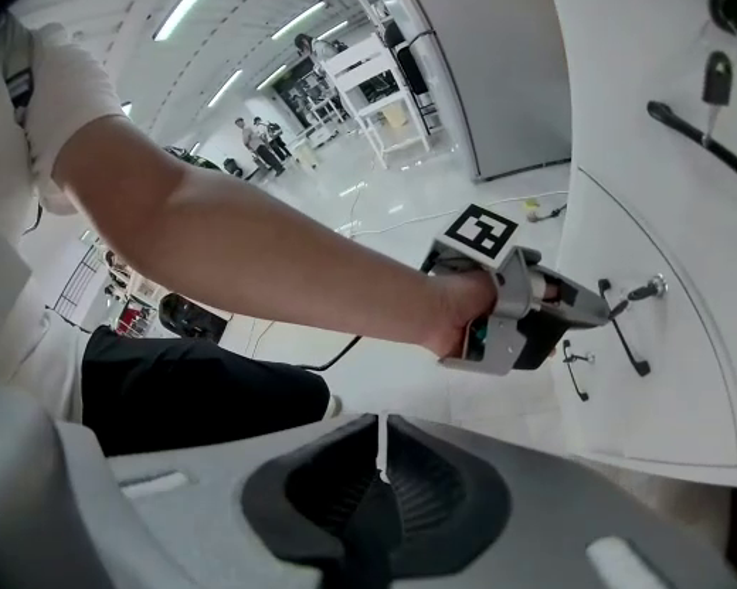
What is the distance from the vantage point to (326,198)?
185.2 centimetres

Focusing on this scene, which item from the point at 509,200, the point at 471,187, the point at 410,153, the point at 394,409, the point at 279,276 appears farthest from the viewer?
the point at 410,153

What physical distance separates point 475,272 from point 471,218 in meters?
0.052

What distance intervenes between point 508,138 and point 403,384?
1.108 meters

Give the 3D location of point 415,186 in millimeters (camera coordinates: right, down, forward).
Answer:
(281, -661, 1213)

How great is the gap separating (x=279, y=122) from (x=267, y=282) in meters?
6.160

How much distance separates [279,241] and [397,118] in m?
2.944

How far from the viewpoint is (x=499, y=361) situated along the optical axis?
0.151 metres

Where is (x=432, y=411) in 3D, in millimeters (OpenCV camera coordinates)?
(176, 322, 525)

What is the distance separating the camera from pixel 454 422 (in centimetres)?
47.8

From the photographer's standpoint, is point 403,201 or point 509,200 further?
point 403,201

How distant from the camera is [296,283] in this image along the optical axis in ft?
0.485

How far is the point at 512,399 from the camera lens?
1.425ft

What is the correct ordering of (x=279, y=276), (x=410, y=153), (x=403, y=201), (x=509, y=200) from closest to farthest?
(x=279, y=276) < (x=509, y=200) < (x=403, y=201) < (x=410, y=153)

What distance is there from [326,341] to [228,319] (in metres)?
1.129

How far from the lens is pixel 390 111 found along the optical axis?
6.946 feet

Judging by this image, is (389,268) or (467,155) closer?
(389,268)

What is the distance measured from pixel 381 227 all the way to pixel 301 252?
1.057 metres

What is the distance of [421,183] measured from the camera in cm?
120.0

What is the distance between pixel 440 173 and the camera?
1.168 metres

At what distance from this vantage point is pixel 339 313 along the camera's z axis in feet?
0.540

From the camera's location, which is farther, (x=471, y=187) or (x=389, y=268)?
(x=471, y=187)

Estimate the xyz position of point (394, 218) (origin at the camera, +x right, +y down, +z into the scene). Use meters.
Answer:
(0.139, -0.411, 1.122)
